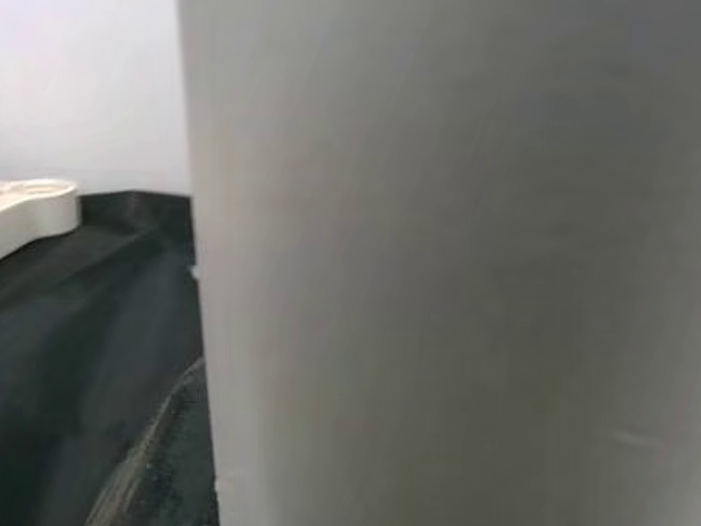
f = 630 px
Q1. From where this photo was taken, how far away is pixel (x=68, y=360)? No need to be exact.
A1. About 28 cm

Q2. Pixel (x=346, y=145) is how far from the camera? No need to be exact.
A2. About 5 cm

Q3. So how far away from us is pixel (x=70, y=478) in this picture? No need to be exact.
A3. About 21 cm

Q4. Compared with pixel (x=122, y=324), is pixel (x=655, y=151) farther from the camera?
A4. No

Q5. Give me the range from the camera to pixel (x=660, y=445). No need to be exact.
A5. About 5 cm

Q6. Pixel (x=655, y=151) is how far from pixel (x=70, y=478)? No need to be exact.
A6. About 22 cm

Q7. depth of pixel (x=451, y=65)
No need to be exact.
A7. About 4 cm

